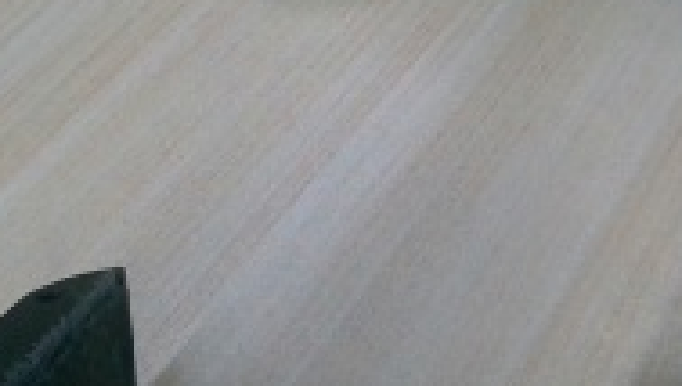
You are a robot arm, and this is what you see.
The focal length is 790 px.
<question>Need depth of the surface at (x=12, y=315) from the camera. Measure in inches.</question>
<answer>3.0in</answer>
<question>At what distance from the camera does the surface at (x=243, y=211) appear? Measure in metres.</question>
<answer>0.120m</answer>
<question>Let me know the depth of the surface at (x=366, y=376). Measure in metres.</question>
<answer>0.105m</answer>
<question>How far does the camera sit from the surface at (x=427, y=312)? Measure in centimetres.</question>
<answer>11.0cm</answer>
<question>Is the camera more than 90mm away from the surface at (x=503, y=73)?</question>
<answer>Yes</answer>
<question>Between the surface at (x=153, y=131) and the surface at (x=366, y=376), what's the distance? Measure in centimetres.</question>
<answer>5.4cm</answer>
